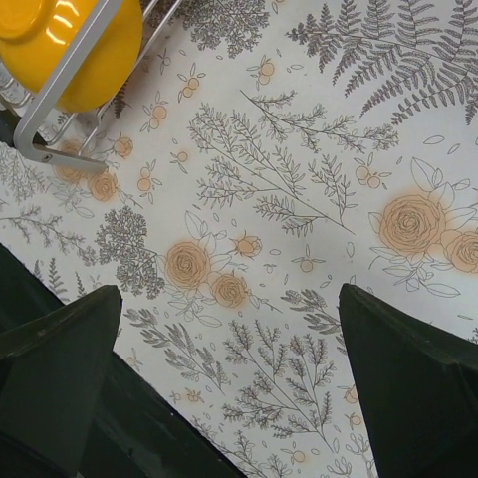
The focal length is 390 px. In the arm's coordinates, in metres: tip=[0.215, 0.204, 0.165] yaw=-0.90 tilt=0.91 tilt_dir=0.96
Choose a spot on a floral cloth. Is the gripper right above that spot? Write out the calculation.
Floral cloth: pixel (297, 149)
Spot straight below the gripper: (300, 266)
Offset right in the picture ≈ -0.002 m
Offset up in the picture ≈ 0.086 m
Picture right, in the arm's axes = (cos(yaw), sin(yaw)) = (cos(-0.90), sin(-0.90)) = (0.622, -0.783)
Picture up, in the arm's axes = (-sin(yaw), cos(yaw)) = (0.783, 0.622)
Move = offset right * picture right + offset up * picture up = -0.002 * (0.622, -0.783) + 0.086 * (0.783, 0.622) = (0.066, 0.055) m
New position = tip + move = (0.215, 0.204) + (0.066, 0.055) = (0.281, 0.259) m
Distance to move = sqrt(0.066^2 + 0.055^2) = 0.086 m
Lined up (within 0.02 m)? 0.086 >= 0.02, so no
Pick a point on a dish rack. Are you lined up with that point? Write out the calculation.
Dish rack: pixel (14, 128)
Spot straight below the gripper: (300, 266)
Offset right in the picture ≈ -0.178 m
Offset up in the picture ≈ 0.094 m
Picture right, in the arm's axes = (cos(yaw), sin(yaw)) = (cos(-0.90), sin(-0.90)) = (0.622, -0.783)
Picture up, in the arm's axes = (-sin(yaw), cos(yaw)) = (0.783, 0.622)
Move = offset right * picture right + offset up * picture up = -0.178 * (0.622, -0.783) + 0.094 * (0.783, 0.622) = (-0.037, 0.198) m
New position = tip + move = (0.215, 0.204) + (-0.037, 0.198) = (0.178, 0.402) m
Distance to move = sqrt((-0.037)^2 + 0.198^2) = 0.201 m
Lined up (within 0.02 m)? 0.201 >= 0.02, so no
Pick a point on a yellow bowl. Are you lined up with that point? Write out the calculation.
Yellow bowl: pixel (31, 30)
Spot straight below the gripper: (300, 266)
Offset right in the picture ≈ -0.144 m
Offset up in the picture ≈ 0.146 m
Picture right, in the arm's axes = (cos(yaw), sin(yaw)) = (cos(-0.90), sin(-0.90)) = (0.622, -0.783)
Picture up, in the arm's axes = (-sin(yaw), cos(yaw)) = (0.783, 0.622)
Move = offset right * picture right + offset up * picture up = -0.144 * (0.622, -0.783) + 0.146 * (0.783, 0.622) = (0.025, 0.204) m
New position = tip + move = (0.215, 0.204) + (0.025, 0.204) = (0.240, 0.408) m
Distance to move = sqrt(0.025^2 + 0.204^2) = 0.206 m
Lined up (within 0.02 m)? 0.206 >= 0.02, so no
